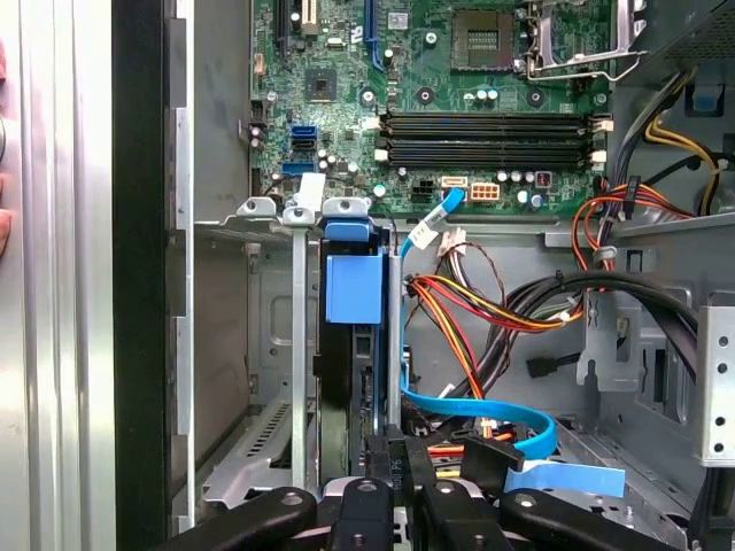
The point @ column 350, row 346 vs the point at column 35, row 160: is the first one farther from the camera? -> nope
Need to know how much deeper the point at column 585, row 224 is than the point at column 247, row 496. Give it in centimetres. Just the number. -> 10.4
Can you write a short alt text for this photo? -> A black gripper reaches into an open computer case with a green circuit board and bundles of cables.
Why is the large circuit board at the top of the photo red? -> The large circuit board at the top is actually green, not red.
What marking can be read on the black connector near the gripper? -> The text "HDD P6"
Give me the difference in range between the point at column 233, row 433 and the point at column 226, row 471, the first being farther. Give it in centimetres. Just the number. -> 6.9
